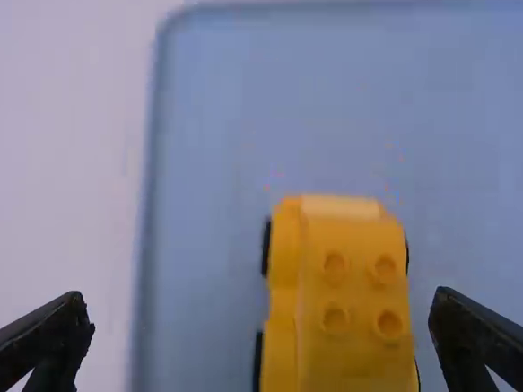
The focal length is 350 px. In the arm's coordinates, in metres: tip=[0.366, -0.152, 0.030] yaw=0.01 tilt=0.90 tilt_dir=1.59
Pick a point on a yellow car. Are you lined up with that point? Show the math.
Yellow car: at (355, 307)
Spot straight below the gripper: (260, 321)
Gap right in the picture ≈ 0.027 m
Gap up in the picture ≈ 0.001 m
Picture right, in the arm's axes = (cos(yaw), sin(yaw)) = (cos(0.01), sin(0.01)) = (1.000, 0.010)
Picture up, in the arm's axes = (-sin(yaw), cos(yaw)) = (-0.010, 1.000)
Move = gap right × picture right + gap up × picture up = 0.027 × (1.000, 0.010) + 0.001 × (-0.010, 1.000) = (0.027, 0.001) m
Goal = tip + move = (0.366, -0.152) + (0.027, 0.001) = (0.393, -0.151) m
Length of the move = √(0.027² + 0.001²) = 0.027 m
Lined up (within 0.02 m)? 0.027 ≥ 0.02, so no
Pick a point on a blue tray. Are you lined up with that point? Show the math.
Blue tray: at (229, 86)
Spot straight below the gripper: (260, 321)
Gap right in the picture ≈ -0.018 m
Gap up in the picture ≈ 0.130 m
Picture right, in the arm's axes = (cos(yaw), sin(yaw)) = (cos(0.01), sin(0.01)) = (1.000, 0.010)
Picture up, in the arm's axes = (-sin(yaw), cos(yaw)) = (-0.010, 1.000)
Move = gap right × picture right + gap up × picture up = -0.018 × (1.000, 0.010) + 0.130 × (-0.010, 1.000) = (-0.019, 0.130) m
Goal = tip + move = (0.366, -0.152) + (-0.019, 0.130) = (0.347, -0.022) m
Length of the move = √((-0.019)² + 0.130²) = 0.131 m
Lined up (within 0.02 m)? 0.131 ≥ 0.02, so no
